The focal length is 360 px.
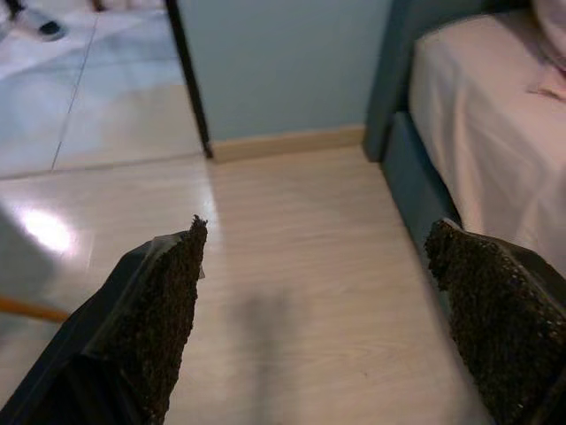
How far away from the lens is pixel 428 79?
723 millimetres

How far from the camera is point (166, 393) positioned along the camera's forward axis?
0.08 m

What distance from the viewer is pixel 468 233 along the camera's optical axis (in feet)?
0.29

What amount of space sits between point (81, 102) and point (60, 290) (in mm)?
667

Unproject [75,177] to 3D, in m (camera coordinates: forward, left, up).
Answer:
(1.002, 0.585, 0.088)

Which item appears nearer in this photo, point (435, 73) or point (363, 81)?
point (435, 73)

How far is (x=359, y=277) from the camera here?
81.9 centimetres

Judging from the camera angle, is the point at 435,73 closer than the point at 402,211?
Yes

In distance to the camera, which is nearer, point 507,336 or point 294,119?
point 507,336

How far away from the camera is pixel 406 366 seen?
72.3 centimetres

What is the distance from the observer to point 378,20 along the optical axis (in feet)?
2.56

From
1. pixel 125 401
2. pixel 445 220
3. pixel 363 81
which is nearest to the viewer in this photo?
pixel 125 401

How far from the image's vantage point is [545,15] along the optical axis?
58.3 centimetres

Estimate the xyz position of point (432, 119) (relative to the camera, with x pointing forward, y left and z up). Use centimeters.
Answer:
(71.4, -30.0, 17.9)

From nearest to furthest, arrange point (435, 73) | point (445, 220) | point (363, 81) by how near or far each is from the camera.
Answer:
point (445, 220) → point (435, 73) → point (363, 81)

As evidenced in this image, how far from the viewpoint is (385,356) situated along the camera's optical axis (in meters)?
0.73

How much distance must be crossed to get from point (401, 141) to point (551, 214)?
438mm

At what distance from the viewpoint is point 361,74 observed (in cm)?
86.0

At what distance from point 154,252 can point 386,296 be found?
30.89 inches

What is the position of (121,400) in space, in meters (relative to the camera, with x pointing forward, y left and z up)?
(0.060, 0.028, -0.033)

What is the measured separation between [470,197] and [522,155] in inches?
4.42

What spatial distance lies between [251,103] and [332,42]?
0.24m

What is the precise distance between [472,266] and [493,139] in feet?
1.89
